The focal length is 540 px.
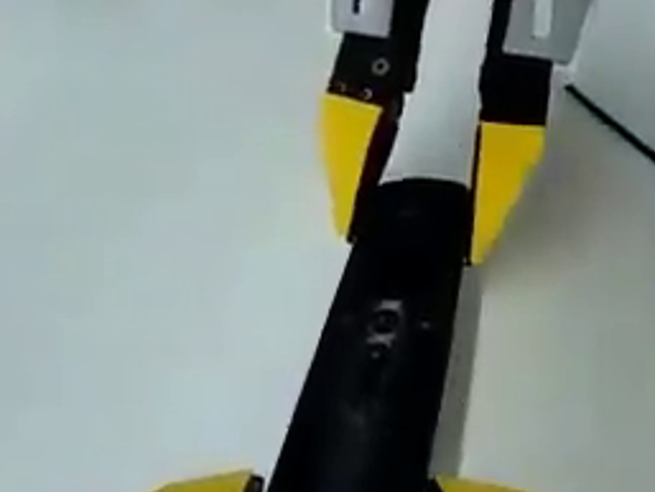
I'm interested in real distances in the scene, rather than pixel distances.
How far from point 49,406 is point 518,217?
192 millimetres

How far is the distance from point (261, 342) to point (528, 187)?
131mm

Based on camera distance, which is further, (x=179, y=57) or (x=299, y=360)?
(x=179, y=57)

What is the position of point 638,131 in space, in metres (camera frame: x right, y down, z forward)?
(0.163, -0.058, 0.244)

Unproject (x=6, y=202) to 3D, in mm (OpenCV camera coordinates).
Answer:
(-169, -20, 247)

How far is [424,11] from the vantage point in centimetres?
18.3

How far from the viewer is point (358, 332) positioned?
0.478 ft

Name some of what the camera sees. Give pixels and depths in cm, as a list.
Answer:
- remote (368, 419): 12.7 cm

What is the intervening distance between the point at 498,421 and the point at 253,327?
87mm

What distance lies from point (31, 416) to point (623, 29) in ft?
1.40

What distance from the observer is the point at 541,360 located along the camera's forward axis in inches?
6.42

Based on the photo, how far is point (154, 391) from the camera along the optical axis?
168mm

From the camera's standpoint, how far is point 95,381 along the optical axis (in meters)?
0.17

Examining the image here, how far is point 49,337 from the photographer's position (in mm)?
185

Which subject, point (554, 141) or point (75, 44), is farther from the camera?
point (75, 44)

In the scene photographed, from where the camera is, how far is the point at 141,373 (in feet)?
0.57

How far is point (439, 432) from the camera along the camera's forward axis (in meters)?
0.15

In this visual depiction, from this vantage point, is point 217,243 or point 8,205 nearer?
point 217,243
